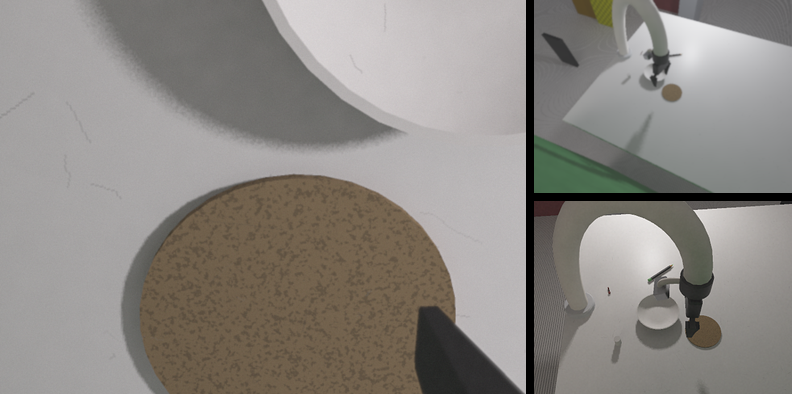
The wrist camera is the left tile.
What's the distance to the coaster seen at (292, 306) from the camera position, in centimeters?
Estimated at 20.4 centimeters.
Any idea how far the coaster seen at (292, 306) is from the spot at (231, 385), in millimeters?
That's roughly 38 millimeters.
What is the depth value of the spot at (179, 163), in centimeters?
19.0 centimeters or so.
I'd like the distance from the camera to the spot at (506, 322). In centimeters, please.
Close to 20.9 centimeters.
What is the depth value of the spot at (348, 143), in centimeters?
Close to 18.7 centimeters.
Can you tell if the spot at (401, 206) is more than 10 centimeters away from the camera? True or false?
True
